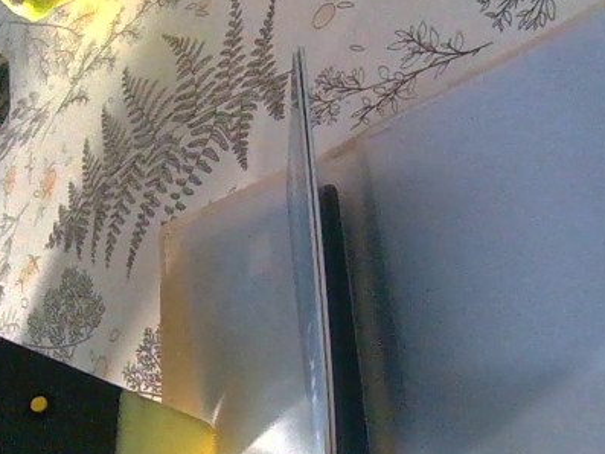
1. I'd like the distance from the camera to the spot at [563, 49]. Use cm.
About 11.4 centimetres
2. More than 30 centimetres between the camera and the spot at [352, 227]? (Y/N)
N
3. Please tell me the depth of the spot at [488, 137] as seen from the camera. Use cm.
About 11.9 centimetres
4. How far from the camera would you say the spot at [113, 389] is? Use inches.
About 4.9 inches
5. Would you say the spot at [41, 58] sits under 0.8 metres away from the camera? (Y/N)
Y
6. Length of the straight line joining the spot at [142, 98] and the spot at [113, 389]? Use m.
About 0.156 metres
